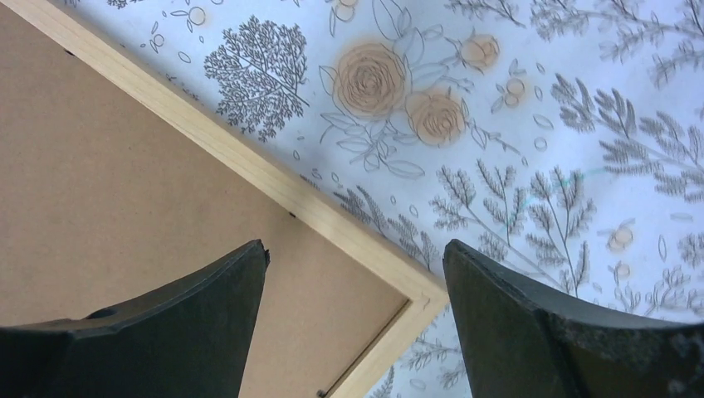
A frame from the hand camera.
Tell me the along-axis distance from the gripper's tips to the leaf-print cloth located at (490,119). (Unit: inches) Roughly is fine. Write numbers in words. Three inches.
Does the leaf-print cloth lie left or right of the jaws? Right.
